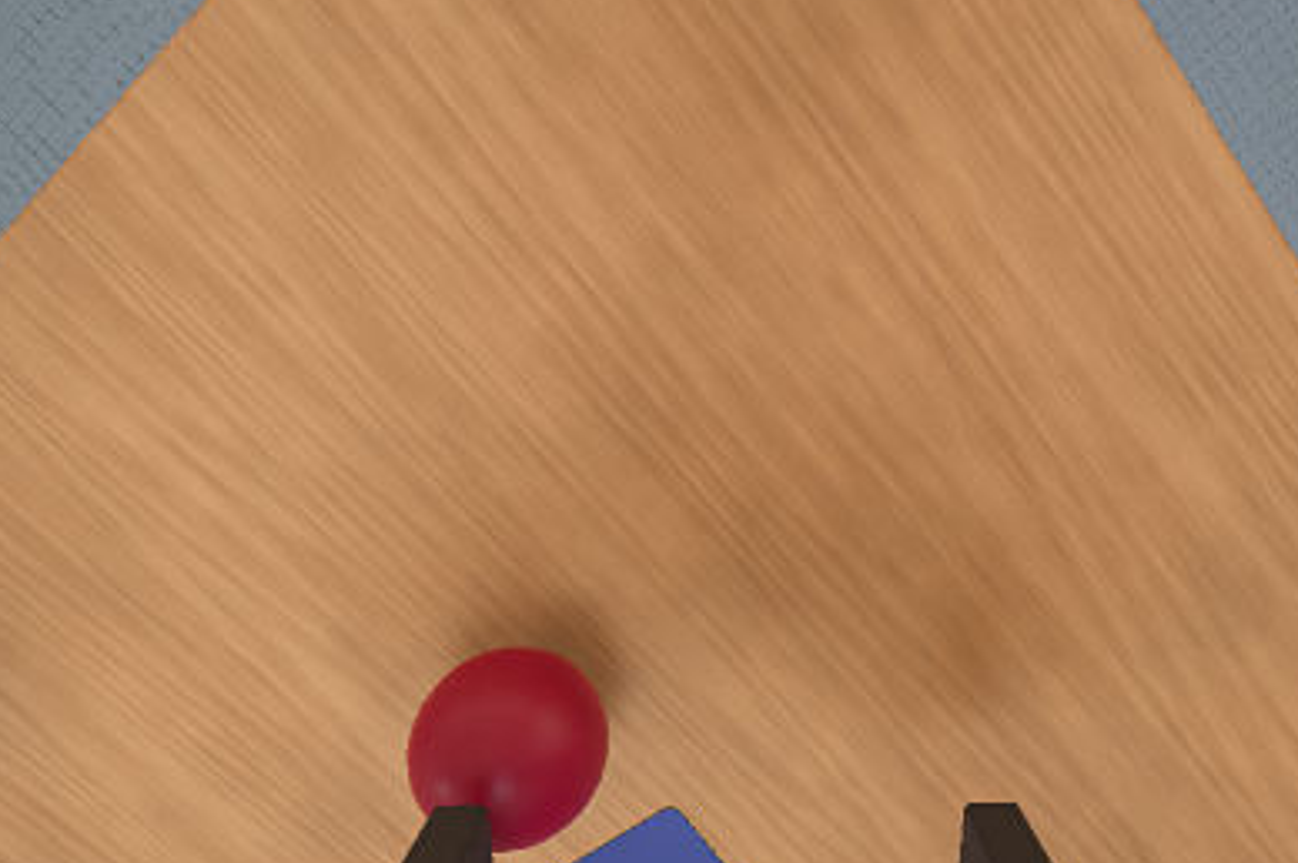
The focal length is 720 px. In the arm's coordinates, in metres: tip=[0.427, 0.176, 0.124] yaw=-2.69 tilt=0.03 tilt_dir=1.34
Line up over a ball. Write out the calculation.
Ball: pixel (510, 744)
Going straight down, the gripper lands at: (729, 714)
Gap right in the picture ≈ -0.040 m
Gap up in the picture ≈ 0.017 m, after correcting for the viewing angle (in raw pixels, the point is below the landing spot)
Picture right, in the arm's axes = (cos(yaw), sin(yaw)) = (cos(-2.69), sin(-2.69)) = (-0.900, -0.436)
Picture up, in the arm's axes = (-sin(yaw), cos(yaw)) = (0.436, -0.900)
Move = gap right × picture right + gap up × picture up = -0.040 × (-0.900, -0.436) + 0.017 × (0.436, -0.900) = (0.043, 0.002) m
Goal = tip + move = (0.427, 0.176) + (0.043, 0.002) = (0.470, 0.178) m
Distance to move = √(0.043² + 0.002²) = 0.043 m
Lined up before moving (within 0.02 m)? 0.043 ≥ 0.02, so no
